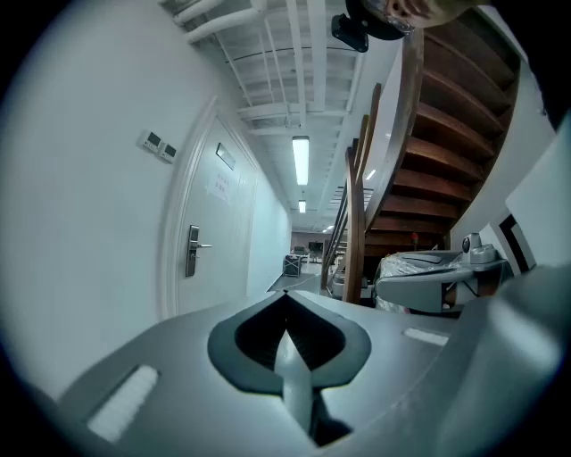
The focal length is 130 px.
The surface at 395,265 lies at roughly 736 millimeters from the camera.
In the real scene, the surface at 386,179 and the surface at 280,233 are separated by 2582 millimeters, point to point.
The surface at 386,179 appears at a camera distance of 894 millimeters.
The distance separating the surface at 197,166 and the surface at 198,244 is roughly 502 millimeters.
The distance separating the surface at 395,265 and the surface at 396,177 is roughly 699 millimeters.
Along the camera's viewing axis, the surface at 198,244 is 801 millimeters out.
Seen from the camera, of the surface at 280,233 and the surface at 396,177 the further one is the surface at 280,233.
